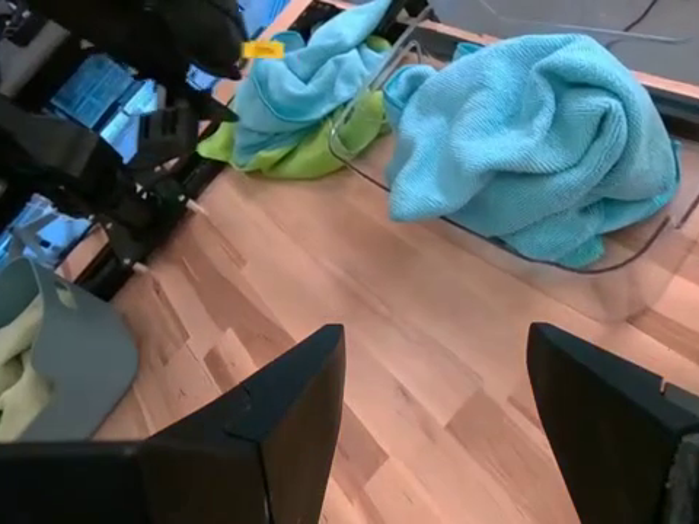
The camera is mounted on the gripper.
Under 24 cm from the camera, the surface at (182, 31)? No
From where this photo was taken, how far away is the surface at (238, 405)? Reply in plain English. Around 6.9 cm.
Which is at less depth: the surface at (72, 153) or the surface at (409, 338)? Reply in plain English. Going with the surface at (409, 338).
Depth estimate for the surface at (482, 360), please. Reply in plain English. 33.6 cm, roughly.
